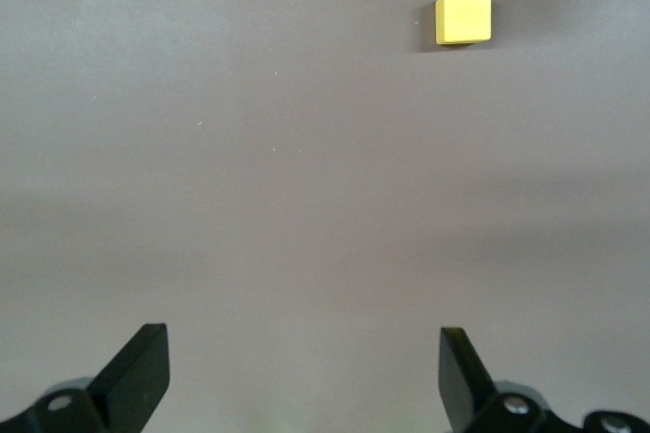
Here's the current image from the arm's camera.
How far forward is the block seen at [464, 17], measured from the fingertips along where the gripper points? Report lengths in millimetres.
344 mm
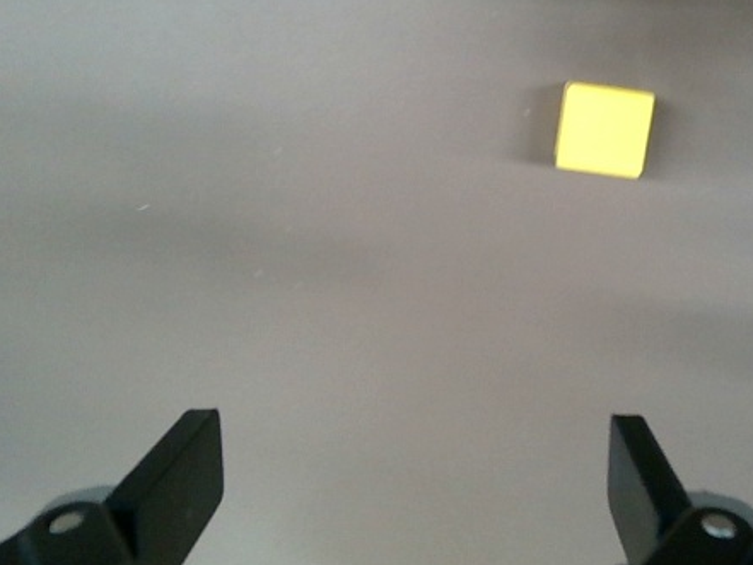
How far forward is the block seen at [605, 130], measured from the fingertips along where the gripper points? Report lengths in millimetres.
230 mm
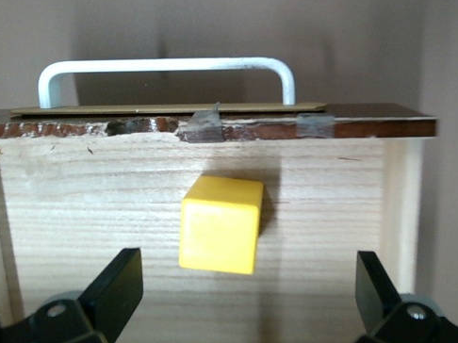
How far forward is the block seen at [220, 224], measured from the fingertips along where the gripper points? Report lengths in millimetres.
68 mm
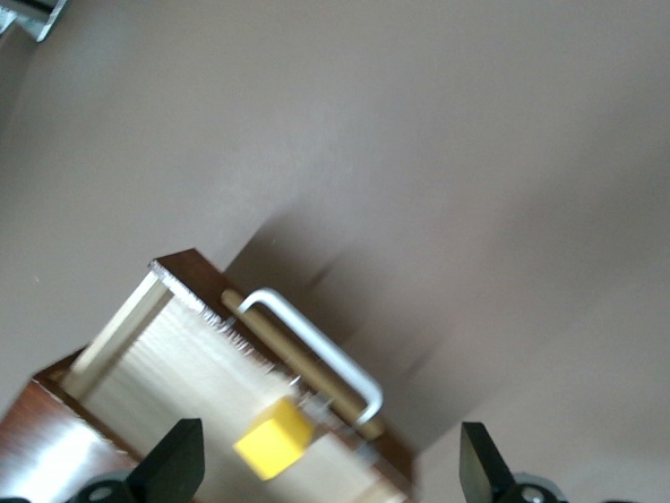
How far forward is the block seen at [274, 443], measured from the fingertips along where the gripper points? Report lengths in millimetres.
248 mm
